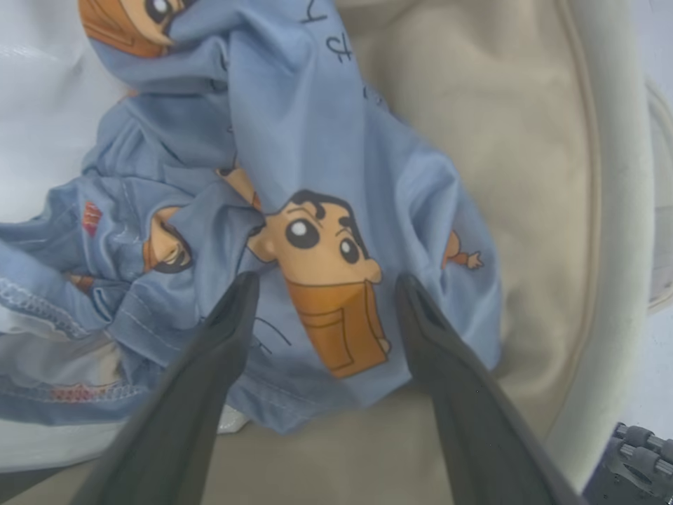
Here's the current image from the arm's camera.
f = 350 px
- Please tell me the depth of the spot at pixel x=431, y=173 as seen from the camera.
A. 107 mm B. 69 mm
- A
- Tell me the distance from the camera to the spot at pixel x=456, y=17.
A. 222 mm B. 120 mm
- B
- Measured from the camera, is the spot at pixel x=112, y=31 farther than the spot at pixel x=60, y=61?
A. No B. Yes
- A
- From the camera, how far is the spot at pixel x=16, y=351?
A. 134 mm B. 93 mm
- A
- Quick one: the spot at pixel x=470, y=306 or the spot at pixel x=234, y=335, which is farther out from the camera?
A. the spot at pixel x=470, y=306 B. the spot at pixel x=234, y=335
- A
